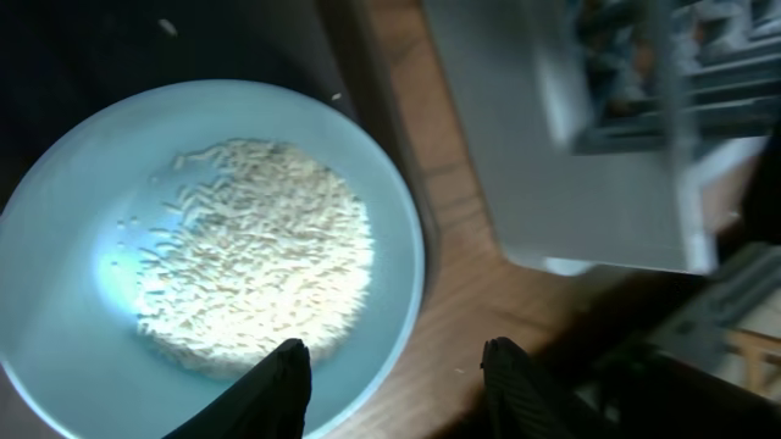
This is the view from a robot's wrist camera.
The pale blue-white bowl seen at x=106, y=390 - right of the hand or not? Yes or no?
no
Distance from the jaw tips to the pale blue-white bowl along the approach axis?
Ignoring sideways offset, the pale blue-white bowl is ahead of the fingertips along the gripper's axis by 2.2 cm.
